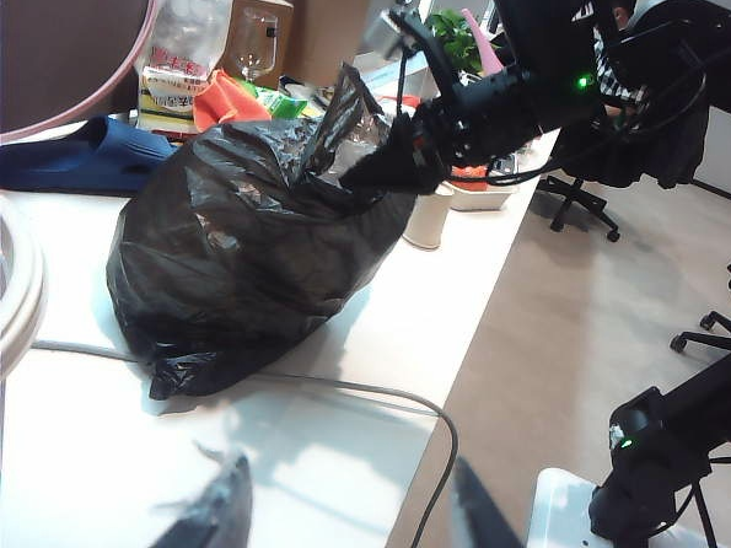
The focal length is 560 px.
Question: Determine whether the black garbage bag located at (241, 247) is within 100 cm of the end-effector fingertips.
[1] No
[2] Yes
Answer: 2

